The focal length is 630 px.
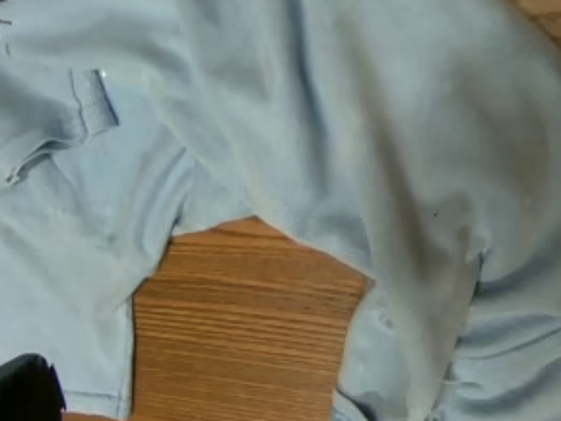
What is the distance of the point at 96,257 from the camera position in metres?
0.37

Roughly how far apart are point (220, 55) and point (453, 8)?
0.10 m

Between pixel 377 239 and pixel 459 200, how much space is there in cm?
4.1

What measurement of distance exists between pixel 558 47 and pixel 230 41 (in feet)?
0.46

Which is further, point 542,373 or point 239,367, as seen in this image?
point 239,367

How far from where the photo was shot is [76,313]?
386mm

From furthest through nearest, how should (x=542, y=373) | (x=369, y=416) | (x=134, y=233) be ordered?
1. (x=134, y=233)
2. (x=369, y=416)
3. (x=542, y=373)

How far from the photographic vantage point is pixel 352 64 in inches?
9.63

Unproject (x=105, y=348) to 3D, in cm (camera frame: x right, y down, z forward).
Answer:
(-9.9, 7.9, 38.4)

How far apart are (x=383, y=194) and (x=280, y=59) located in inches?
2.73

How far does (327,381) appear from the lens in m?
0.34

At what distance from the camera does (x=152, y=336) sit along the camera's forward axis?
37.3 centimetres

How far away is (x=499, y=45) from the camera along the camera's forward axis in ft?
0.80

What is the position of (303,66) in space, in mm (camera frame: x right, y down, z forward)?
(10, -58, 252)

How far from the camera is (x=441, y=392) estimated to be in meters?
0.31

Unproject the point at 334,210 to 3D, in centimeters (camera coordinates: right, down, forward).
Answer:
(2.4, 0.0, 27.2)

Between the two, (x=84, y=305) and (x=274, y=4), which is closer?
(x=274, y=4)

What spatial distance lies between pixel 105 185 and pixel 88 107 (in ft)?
0.14

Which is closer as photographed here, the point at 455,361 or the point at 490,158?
the point at 490,158

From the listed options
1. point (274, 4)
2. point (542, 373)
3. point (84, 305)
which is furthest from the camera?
point (84, 305)

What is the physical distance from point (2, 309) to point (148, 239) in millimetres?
124

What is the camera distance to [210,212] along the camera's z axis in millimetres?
328

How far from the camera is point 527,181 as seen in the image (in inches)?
10.37
